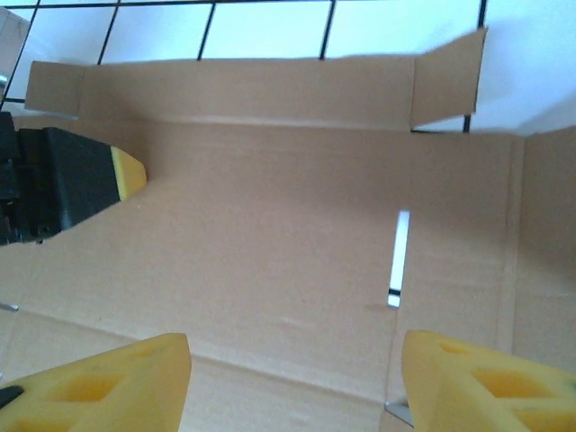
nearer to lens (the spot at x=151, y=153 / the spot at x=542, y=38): The spot at x=542, y=38
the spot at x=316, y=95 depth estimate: 25 centimeters
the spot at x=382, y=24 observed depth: 24 centimeters
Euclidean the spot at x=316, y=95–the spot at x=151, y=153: 13 centimeters
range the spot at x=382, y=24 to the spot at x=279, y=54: 7 centimeters
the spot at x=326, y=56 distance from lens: 25 centimeters
